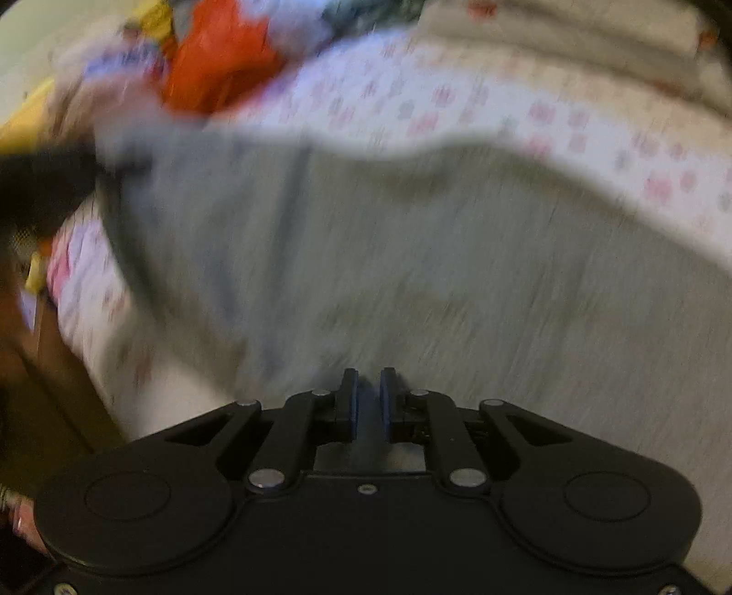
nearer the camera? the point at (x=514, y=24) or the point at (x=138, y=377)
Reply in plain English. Of the point at (x=514, y=24) and the point at (x=138, y=377), the shallower in depth is the point at (x=138, y=377).
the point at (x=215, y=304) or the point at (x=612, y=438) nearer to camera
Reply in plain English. Between the point at (x=215, y=304) and the point at (x=612, y=438), the one that comes first in depth is the point at (x=612, y=438).
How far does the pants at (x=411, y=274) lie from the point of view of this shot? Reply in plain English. The pants at (x=411, y=274) is at a depth of 18.4 cm.
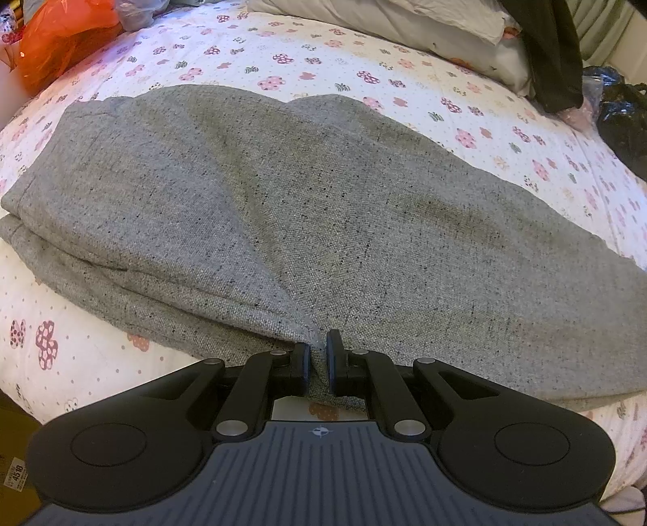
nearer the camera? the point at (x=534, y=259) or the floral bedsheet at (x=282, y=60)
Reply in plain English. Of the point at (x=534, y=259) and the floral bedsheet at (x=282, y=60), the shallower in depth is the point at (x=534, y=259).
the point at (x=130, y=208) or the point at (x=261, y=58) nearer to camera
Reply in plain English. Between the point at (x=130, y=208) and the point at (x=261, y=58), the one that comes first in depth is the point at (x=130, y=208).
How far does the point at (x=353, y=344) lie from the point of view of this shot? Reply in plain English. The point at (x=353, y=344) is at a depth of 14.6 cm.
